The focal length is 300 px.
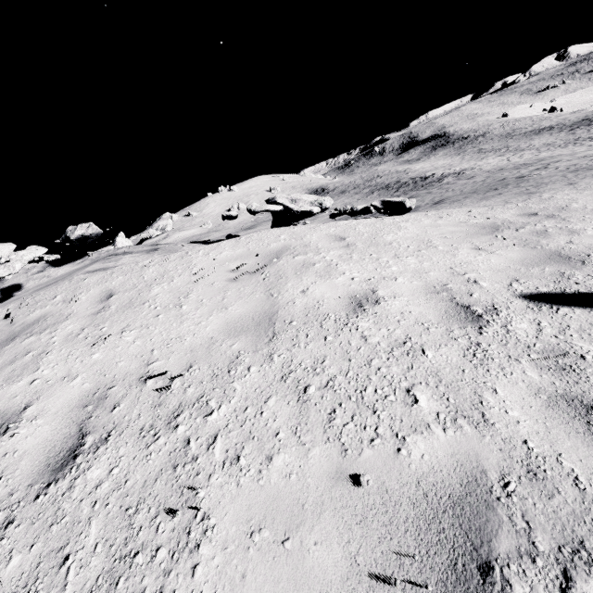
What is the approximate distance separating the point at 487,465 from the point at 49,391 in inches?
168

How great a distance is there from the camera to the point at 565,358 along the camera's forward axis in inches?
99.2

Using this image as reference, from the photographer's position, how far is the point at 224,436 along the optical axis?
2.41m

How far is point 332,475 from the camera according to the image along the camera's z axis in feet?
6.40

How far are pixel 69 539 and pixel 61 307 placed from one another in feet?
13.1

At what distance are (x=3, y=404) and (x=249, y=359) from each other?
2862 millimetres

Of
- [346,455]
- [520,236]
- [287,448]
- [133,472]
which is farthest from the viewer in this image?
[520,236]

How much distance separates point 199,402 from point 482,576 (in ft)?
7.51

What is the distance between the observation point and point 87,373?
11.5 feet

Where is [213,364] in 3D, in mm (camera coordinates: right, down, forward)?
(-890, 731, 3184)

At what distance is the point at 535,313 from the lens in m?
3.18

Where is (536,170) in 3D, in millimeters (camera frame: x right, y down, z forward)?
(12772, -6669, 15750)

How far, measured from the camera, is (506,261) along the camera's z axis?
4391 millimetres

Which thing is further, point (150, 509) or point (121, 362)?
point (121, 362)

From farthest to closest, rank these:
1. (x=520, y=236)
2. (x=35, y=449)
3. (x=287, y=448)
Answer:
(x=520, y=236) → (x=35, y=449) → (x=287, y=448)

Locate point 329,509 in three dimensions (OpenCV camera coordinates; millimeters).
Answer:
(200, 1291, 1801)

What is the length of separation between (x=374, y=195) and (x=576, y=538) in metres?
63.1

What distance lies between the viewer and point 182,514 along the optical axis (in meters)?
2.00

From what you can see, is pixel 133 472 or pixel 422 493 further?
pixel 133 472

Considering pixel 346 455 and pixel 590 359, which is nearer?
pixel 346 455

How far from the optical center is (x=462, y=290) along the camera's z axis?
3684mm

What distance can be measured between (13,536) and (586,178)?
13850 mm

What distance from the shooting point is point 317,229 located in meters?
6.12
